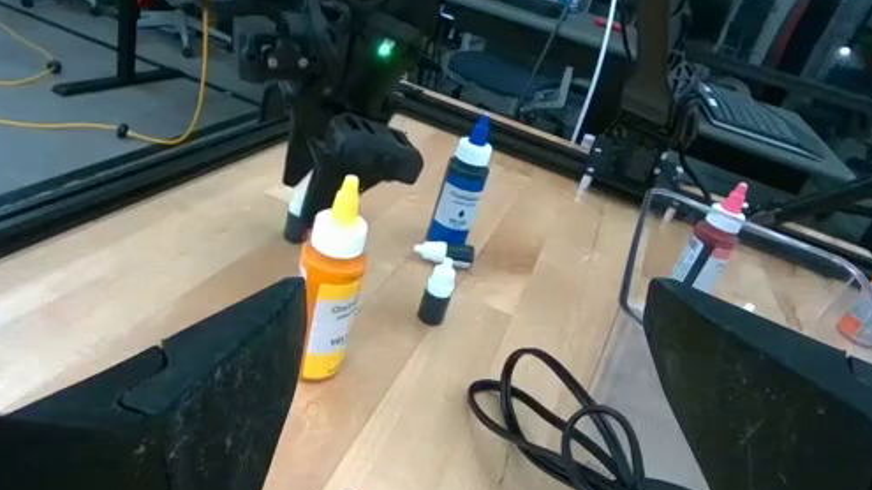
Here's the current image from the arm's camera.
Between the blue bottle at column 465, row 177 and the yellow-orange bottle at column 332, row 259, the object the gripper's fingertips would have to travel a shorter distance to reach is the yellow-orange bottle.
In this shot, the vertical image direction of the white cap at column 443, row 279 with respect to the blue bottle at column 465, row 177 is down.
